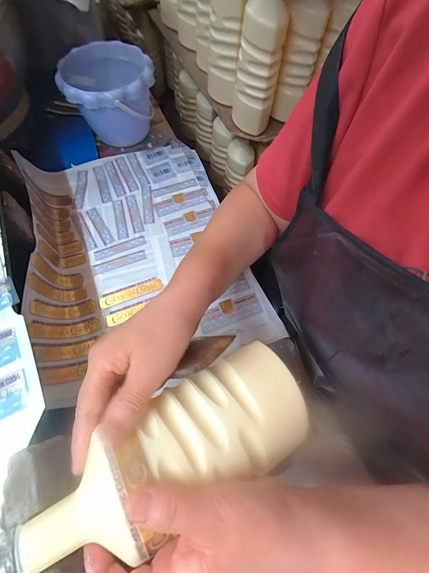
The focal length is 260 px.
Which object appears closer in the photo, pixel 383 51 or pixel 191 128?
pixel 383 51

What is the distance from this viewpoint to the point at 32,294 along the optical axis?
1.066ft

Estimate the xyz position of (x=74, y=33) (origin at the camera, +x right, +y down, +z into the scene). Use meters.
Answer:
(-0.283, -0.512, 0.517)

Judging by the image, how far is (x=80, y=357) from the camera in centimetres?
34.1

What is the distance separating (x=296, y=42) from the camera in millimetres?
422

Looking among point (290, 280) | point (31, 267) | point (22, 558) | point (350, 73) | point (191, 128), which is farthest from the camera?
point (191, 128)

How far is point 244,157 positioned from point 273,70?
21.2cm

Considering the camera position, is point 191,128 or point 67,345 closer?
point 67,345

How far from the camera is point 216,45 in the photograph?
18.78 inches

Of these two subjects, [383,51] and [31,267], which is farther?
[31,267]

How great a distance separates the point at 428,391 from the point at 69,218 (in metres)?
0.519

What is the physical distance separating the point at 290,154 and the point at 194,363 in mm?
219

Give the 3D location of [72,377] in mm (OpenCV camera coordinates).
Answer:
(-179, 115, 322)

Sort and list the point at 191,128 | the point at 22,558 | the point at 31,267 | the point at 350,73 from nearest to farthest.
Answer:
the point at 22,558, the point at 350,73, the point at 31,267, the point at 191,128

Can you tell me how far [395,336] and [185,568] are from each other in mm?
213

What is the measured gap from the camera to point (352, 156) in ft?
0.645

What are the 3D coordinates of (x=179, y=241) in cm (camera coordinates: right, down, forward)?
(-5.7, -7.5, 42.2)

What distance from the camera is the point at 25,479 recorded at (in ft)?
0.572

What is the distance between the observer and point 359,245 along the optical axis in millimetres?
201

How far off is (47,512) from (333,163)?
0.330 m

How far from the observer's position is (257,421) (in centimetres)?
20.8

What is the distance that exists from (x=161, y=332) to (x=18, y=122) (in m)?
0.484

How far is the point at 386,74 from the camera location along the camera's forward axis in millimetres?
164
